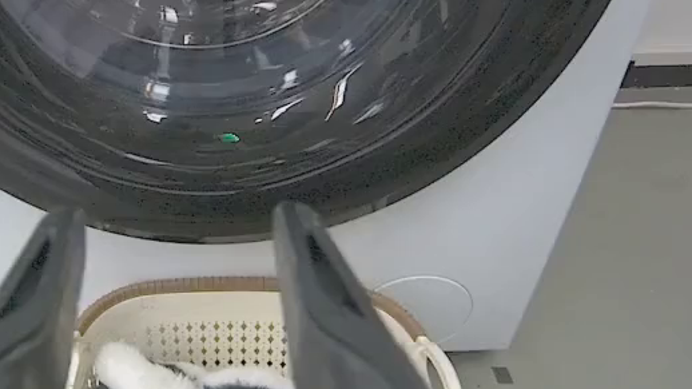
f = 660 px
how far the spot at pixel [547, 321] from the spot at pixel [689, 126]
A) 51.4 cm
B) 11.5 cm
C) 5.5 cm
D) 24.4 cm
A)
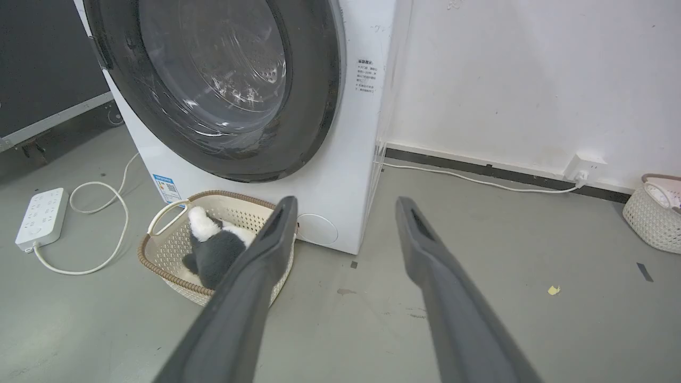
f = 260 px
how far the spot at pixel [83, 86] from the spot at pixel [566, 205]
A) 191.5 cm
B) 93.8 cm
A)
